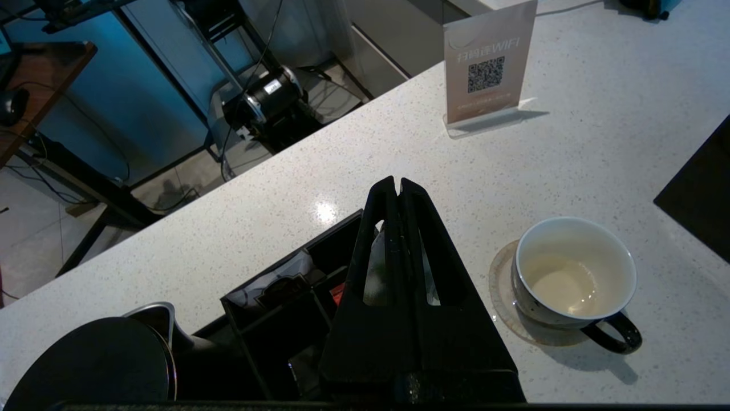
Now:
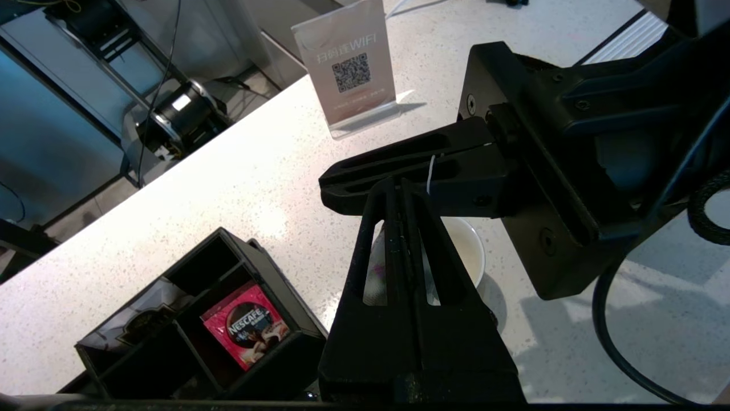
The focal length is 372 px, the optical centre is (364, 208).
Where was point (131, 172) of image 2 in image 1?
[213, 147]
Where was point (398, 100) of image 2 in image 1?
[519, 107]
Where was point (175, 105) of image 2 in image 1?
[267, 88]
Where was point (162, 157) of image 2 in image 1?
[242, 137]
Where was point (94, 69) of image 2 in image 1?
[198, 49]
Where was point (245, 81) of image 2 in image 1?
[325, 71]
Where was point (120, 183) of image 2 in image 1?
[199, 156]
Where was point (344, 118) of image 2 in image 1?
[463, 118]
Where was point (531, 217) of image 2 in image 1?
out of view
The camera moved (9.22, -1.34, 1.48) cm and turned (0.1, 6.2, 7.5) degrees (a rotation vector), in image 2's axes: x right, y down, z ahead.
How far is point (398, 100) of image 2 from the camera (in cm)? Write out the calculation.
Same point in image 1: (519, 107)
Lens distortion: small
Corrected for the turn = (519, 107) rotated by (-0.1, -6.2, -7.5) degrees = (460, 95)
Shift in x = 460 - 398 = 62 px
Pixels from centre = 460 - 364 = 96 px
Depth = (focal length · move right - pixels from centre · move ahead) / shift = (372 · 9.22 - 96 · 1.48) / 62 = (3429.84 - 142.08) / 62 = 3287.76 / 62 = 53.0 cm
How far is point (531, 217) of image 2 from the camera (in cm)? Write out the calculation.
Same point in image 1: out of view, so can't triangulate
Depth ≈ 14.3 cm
